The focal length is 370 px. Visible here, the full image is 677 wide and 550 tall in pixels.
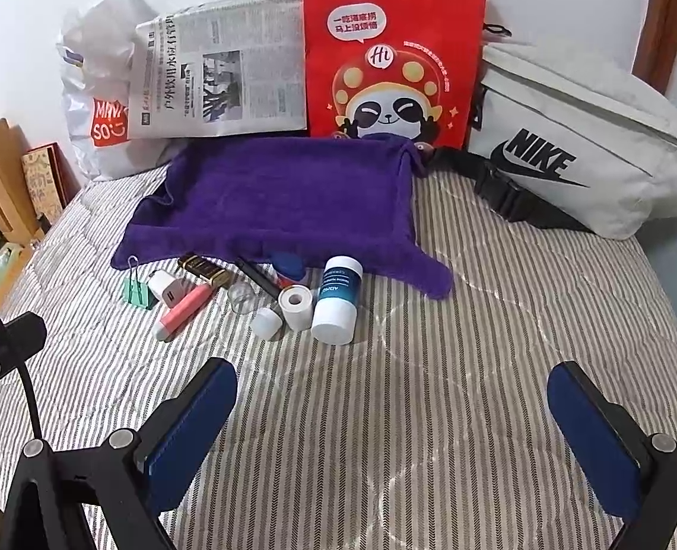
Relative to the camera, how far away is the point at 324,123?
1.583 feet

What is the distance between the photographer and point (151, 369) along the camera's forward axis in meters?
0.303

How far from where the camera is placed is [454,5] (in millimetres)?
334

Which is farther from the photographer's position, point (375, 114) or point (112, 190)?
point (112, 190)

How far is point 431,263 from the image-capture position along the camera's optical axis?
0.329 metres

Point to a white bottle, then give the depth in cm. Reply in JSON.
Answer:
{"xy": [335, 299], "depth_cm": 30.3}

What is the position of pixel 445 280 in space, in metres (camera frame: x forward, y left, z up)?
(0.326, -0.098, -0.006)

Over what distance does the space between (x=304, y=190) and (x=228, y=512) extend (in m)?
0.371

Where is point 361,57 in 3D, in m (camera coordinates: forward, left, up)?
(0.407, -0.021, 0.279)

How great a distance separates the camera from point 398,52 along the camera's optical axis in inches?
15.49

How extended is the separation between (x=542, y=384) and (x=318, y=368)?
19.1 cm

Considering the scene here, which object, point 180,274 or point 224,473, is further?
point 180,274

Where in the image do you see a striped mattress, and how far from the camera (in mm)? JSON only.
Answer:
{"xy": [444, 416], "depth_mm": 258}

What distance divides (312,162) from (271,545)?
45.1cm

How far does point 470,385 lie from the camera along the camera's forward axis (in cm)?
27.3

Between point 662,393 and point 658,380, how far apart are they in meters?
0.015

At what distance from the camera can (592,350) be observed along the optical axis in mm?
276

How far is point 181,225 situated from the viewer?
42.9cm

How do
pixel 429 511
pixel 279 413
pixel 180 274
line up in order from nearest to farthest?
pixel 429 511, pixel 279 413, pixel 180 274
